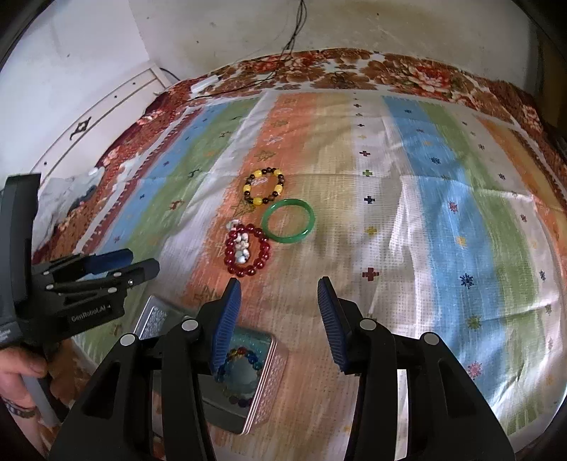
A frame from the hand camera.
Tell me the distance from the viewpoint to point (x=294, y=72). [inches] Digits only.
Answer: 27.3
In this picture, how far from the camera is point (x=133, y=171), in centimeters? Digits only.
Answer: 52.0
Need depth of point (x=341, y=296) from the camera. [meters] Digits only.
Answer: 0.228
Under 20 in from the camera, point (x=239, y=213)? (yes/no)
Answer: yes
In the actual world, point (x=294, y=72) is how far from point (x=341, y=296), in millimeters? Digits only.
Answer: 848
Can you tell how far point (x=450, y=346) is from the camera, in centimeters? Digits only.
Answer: 16.0
